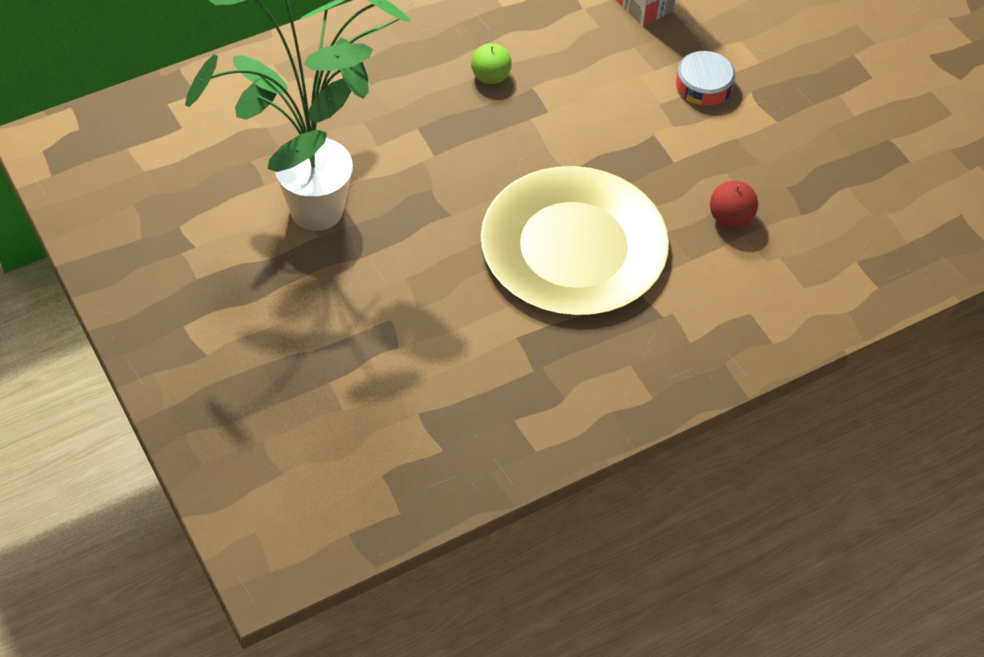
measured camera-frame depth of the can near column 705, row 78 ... 8.4 ft
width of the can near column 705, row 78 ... 0.3 ft
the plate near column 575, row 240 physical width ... 0.8 ft
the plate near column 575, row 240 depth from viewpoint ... 7.9 ft
